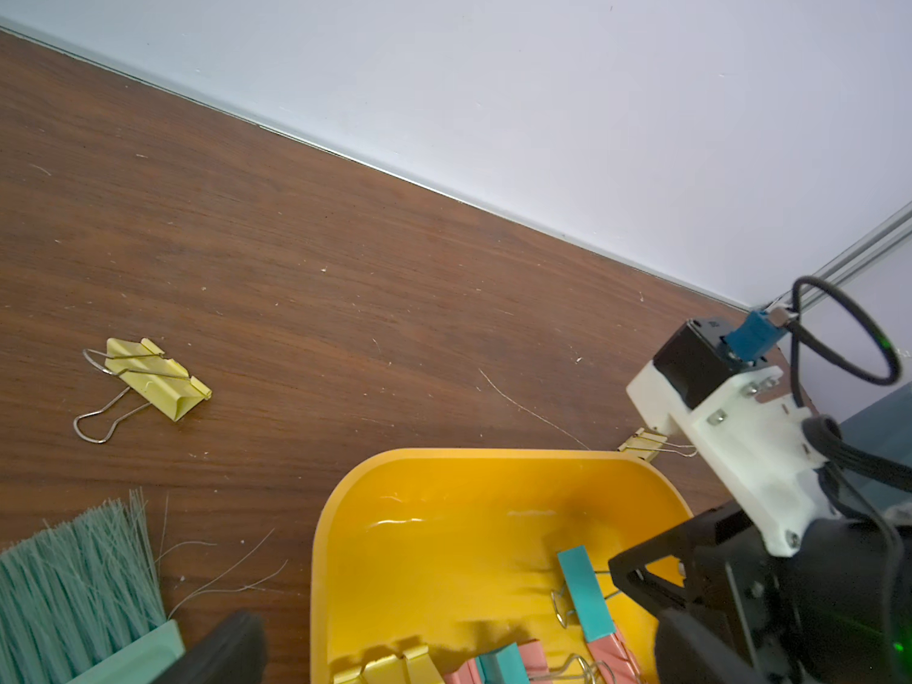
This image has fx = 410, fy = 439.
Input: Which has less clearance from the photo's top edge, the yellow clip @ [140, 363] or the teal clip @ [576, 565]?
Output: the yellow clip
Input: If this image were displayed normally, would the pink clip @ [612, 656] show up on the right or left half?
Output: right
Input: If you cut the photo vertically between the pink clip @ [612, 656] and the yellow clip @ [140, 363], would the yellow clip @ [140, 363] be on the left-hand piece?
Output: yes
Input: If you numbered the teal clip @ [576, 565] and the yellow clip @ [140, 363] from left to right, which would get number 1: the yellow clip @ [140, 363] or the teal clip @ [576, 565]?
Output: the yellow clip
